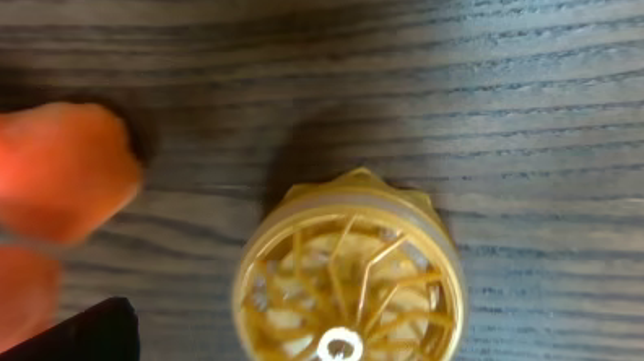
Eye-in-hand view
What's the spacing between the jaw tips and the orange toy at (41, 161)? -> I estimate 3.1 inches.
